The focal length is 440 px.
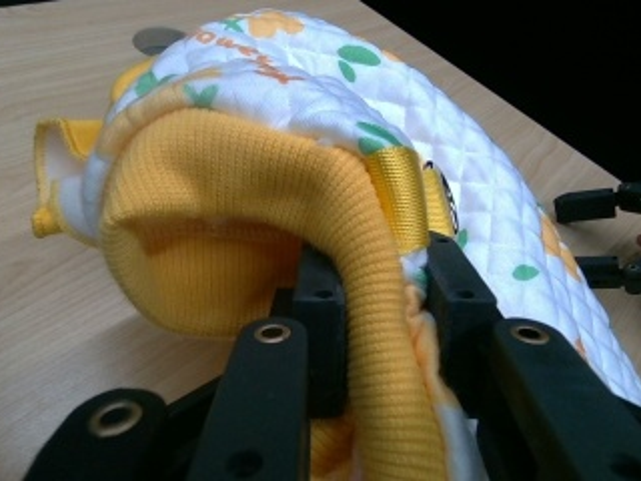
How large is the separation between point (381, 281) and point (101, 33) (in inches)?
14.65

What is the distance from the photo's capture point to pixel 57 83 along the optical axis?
1.001 feet

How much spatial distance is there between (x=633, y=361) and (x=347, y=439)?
272 millimetres

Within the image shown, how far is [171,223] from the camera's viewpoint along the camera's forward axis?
0.301ft

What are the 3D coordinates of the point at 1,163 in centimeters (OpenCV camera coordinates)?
(-18.5, -4.5, 25.5)

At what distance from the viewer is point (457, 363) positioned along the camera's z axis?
77mm

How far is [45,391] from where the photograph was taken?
188 millimetres

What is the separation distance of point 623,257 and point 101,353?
0.357 m

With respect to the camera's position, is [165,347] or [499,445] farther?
[165,347]

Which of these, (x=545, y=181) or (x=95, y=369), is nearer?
(x=95, y=369)

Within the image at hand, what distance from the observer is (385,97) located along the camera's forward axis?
142 millimetres

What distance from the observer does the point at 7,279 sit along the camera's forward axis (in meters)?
0.214

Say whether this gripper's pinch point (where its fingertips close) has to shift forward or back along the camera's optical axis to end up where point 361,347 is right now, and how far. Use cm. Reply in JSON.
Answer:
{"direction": "back", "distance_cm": 3.6}

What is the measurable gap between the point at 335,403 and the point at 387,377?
0.012 meters

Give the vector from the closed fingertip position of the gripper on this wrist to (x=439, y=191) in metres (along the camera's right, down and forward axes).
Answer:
(0.020, -0.021, 0.004)

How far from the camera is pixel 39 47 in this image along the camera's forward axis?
324mm

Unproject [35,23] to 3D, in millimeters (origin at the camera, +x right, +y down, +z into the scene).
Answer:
(-220, -168, 340)

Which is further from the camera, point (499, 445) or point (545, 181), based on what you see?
point (545, 181)

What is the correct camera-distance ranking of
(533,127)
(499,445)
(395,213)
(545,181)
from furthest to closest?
1. (533,127)
2. (545,181)
3. (395,213)
4. (499,445)

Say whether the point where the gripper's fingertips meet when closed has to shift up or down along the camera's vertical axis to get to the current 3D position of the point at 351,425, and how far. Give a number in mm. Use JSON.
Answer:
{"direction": "down", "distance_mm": 26}

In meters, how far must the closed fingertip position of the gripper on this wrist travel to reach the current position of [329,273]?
0.032

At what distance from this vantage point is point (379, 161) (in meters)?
0.086

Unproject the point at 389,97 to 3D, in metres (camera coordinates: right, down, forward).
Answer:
(0.023, -0.047, 0.142)

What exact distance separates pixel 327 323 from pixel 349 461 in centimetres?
2.6

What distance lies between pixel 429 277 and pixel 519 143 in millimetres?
357

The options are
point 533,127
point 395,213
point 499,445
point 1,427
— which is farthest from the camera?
point 533,127

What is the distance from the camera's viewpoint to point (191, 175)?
0.286ft
